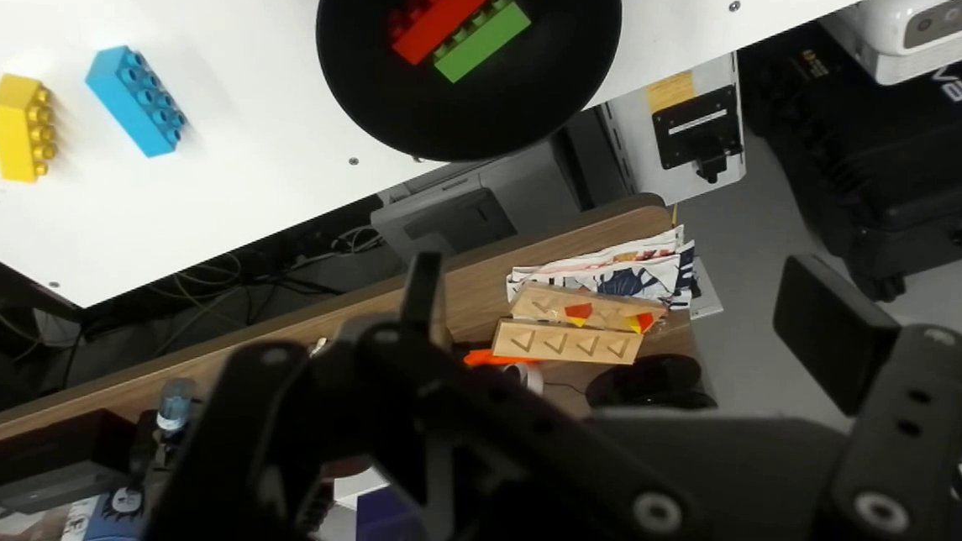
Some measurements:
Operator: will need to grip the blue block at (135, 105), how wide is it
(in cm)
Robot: 3.7 cm, roughly.
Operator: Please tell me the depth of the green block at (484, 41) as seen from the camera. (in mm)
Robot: That's 380 mm.
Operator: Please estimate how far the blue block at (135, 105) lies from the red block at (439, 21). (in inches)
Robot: Roughly 7.7 in in a straight line.
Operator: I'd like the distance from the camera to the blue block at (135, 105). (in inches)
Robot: Maybe 15.0 in.
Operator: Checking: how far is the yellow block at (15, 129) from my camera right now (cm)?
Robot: 38.1 cm.
